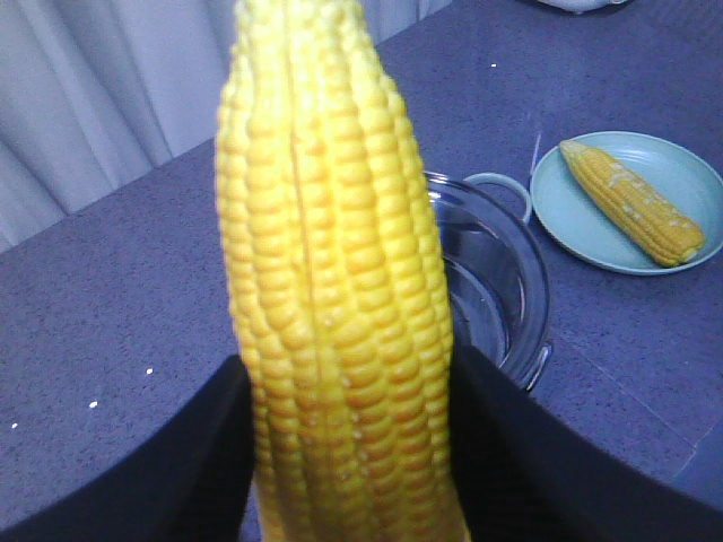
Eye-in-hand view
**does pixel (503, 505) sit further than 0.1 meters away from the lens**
no

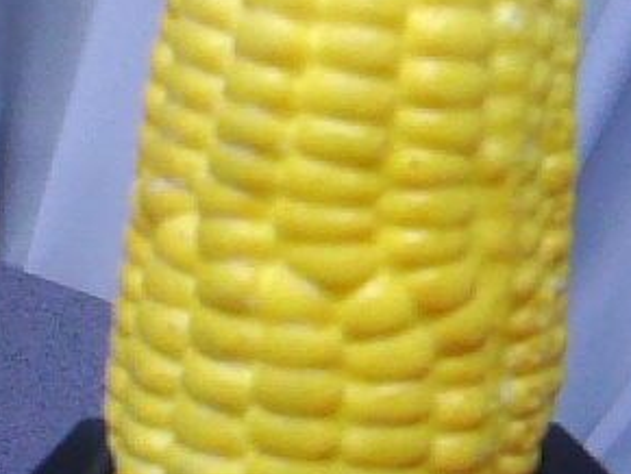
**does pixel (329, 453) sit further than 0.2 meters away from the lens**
no

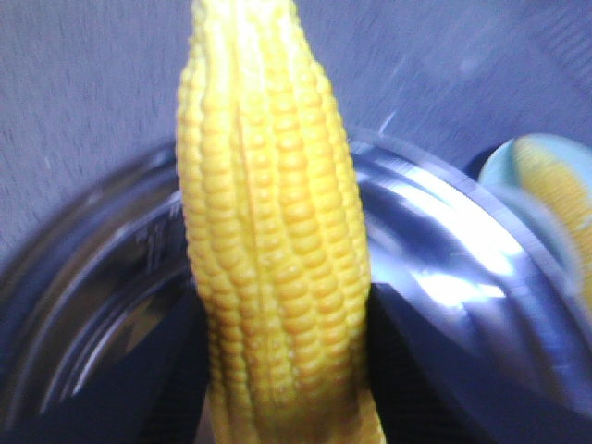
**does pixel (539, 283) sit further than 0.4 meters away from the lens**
no

